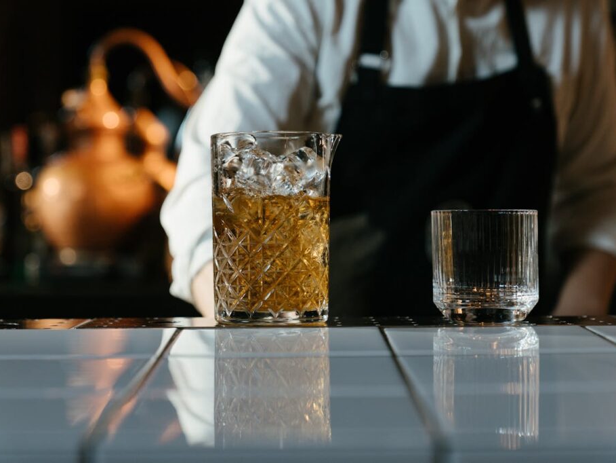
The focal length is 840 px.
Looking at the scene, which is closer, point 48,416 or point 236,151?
point 48,416

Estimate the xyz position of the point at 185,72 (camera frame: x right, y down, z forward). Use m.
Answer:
(-0.38, -0.49, 2.61)

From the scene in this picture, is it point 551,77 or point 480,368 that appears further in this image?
point 551,77

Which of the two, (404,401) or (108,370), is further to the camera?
(108,370)

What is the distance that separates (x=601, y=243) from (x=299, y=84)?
1.98 ft

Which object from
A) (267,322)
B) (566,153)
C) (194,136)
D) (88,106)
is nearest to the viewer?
(267,322)

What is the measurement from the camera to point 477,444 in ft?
1.07

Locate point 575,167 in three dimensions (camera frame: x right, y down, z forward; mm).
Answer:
(487, -116, 1519)

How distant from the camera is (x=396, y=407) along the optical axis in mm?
383

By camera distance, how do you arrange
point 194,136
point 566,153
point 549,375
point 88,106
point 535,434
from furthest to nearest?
point 88,106, point 566,153, point 194,136, point 549,375, point 535,434

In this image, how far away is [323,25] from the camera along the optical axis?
132cm

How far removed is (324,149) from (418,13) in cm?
75

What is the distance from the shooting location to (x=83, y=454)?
1.06ft

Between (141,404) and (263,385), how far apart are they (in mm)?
70

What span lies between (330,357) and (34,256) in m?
2.11

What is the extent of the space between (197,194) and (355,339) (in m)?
0.60

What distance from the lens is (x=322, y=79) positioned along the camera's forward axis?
1344 mm

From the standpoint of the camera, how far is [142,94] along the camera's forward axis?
2.81 m

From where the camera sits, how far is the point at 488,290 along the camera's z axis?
0.68 meters

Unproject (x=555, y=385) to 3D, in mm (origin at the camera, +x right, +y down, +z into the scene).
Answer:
(128, 79, 432)

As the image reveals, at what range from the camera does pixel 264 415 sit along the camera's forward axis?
1.22 feet

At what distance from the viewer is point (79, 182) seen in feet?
6.82

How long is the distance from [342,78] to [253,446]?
1.07m
